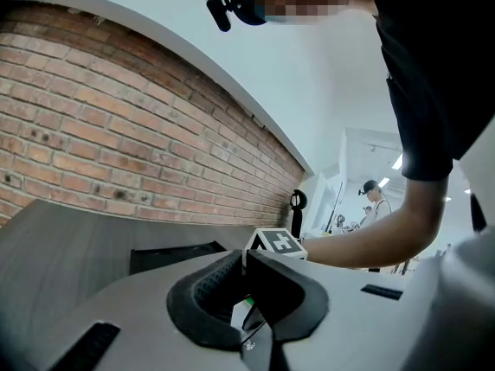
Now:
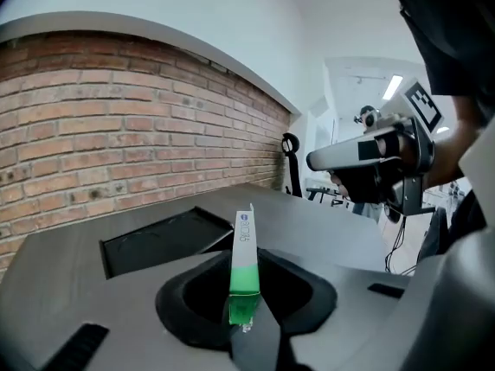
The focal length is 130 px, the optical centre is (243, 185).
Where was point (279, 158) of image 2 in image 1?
[285, 209]
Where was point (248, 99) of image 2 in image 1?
[273, 154]
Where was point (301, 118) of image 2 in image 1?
[313, 178]
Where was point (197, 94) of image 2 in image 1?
[235, 141]
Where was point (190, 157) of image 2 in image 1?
[213, 192]
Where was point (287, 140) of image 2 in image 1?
[297, 195]
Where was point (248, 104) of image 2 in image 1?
[272, 158]
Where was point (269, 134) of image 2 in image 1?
[282, 186]
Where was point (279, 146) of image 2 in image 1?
[287, 199]
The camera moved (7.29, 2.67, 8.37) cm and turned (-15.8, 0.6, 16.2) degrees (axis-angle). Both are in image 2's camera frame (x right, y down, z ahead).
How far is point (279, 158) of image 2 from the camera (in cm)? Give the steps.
In image 1: (285, 209)
Lens distortion: small
With the camera's turn undone = (285, 209) rotated by (15.8, -0.6, -16.2) degrees = (283, 161)
Shift in x = 283 - 279 = 4 px, too small to triangulate
Depth by eye ≈ 127.2 cm
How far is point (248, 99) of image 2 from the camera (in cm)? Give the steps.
In image 1: (273, 154)
Lens distortion: too large to triangulate
Depth by eye ≈ 77.7 cm
